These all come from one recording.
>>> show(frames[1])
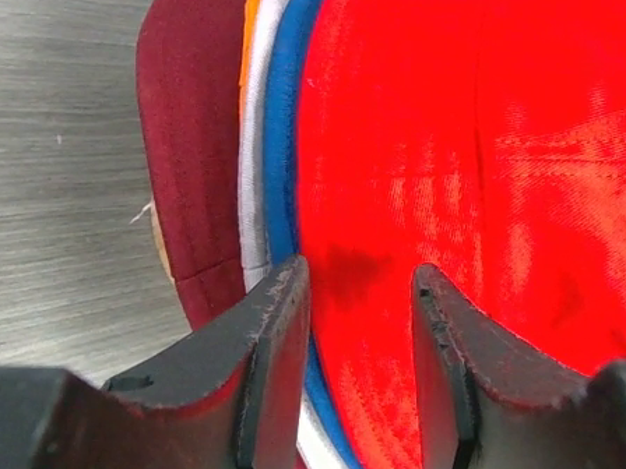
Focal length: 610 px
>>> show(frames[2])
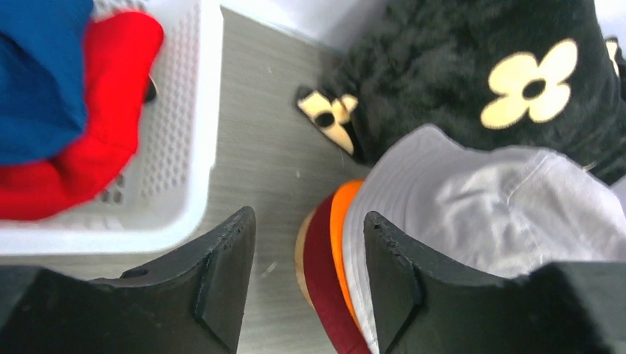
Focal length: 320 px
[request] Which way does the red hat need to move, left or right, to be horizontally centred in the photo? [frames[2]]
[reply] right
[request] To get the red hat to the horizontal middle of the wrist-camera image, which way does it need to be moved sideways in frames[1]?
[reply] left
